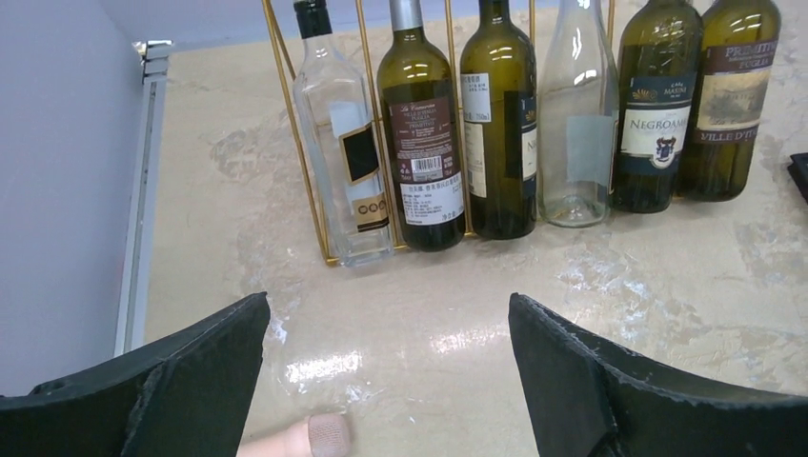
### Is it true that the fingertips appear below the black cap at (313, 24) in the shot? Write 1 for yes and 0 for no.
1.

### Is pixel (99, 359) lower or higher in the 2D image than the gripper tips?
In the 2D image, pixel (99, 359) appears lower than the gripper tips.

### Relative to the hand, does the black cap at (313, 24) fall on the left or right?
Left for the black cap at (313, 24).

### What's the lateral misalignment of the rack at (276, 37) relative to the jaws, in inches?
It comes to 4.9 inches left.

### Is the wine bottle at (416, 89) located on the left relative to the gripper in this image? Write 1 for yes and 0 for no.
0

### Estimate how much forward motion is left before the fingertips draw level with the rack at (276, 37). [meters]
Approx. 0.331 meters.

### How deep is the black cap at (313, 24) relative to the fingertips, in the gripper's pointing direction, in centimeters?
I'd say 29.2 centimeters.

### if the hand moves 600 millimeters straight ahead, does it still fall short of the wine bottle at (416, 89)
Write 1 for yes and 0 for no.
0

